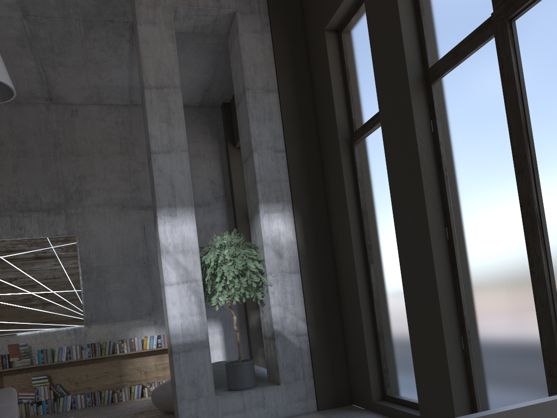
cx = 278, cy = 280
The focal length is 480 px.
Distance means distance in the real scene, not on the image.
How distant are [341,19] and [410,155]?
218 cm

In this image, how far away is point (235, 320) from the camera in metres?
5.58

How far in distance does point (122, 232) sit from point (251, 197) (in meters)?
3.48

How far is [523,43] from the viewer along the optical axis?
3116 millimetres

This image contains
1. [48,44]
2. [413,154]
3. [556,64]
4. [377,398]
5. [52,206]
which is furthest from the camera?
[52,206]

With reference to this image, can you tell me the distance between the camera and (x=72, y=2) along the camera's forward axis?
5690 millimetres

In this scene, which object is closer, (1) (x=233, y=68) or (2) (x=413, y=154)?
(2) (x=413, y=154)

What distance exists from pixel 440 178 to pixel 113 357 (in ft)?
20.2

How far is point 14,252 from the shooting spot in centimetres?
770

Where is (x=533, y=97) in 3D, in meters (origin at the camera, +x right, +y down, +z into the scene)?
(1.65, -1.19, 3.08)

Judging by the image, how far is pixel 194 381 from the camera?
5073mm

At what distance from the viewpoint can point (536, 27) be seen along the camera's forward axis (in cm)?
301

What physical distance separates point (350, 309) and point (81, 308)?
4.79 m

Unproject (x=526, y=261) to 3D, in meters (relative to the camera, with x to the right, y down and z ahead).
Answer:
(1.70, -0.13, 3.26)

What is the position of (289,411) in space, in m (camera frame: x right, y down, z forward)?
(0.13, 1.47, 5.36)

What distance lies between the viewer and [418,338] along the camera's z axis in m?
4.22

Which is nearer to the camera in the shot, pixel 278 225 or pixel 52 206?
pixel 278 225

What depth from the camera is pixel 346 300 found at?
5.48 metres

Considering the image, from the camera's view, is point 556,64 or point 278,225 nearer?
point 556,64

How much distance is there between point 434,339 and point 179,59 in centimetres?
573

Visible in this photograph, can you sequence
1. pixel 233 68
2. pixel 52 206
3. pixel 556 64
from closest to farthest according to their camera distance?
pixel 556 64
pixel 233 68
pixel 52 206

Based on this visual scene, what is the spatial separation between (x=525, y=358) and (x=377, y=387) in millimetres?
2015

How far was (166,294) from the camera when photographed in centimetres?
507
